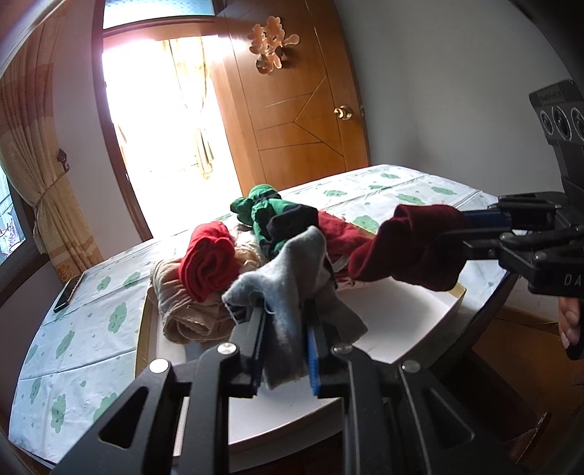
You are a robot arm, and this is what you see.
- the point at (420, 322) distance from viewpoint: 0.193 m.
- camera range to the point at (183, 96): 2.251 m.
- additional distance the point at (206, 102) beyond the point at (305, 150): 1.350 m.
- depth of the point at (376, 399): 0.057 m.
- larger camera distance the point at (194, 145) or the point at (431, 314): The point at (194, 145).
- distance between the point at (420, 322) and the point at (183, 96): 3.389 m.
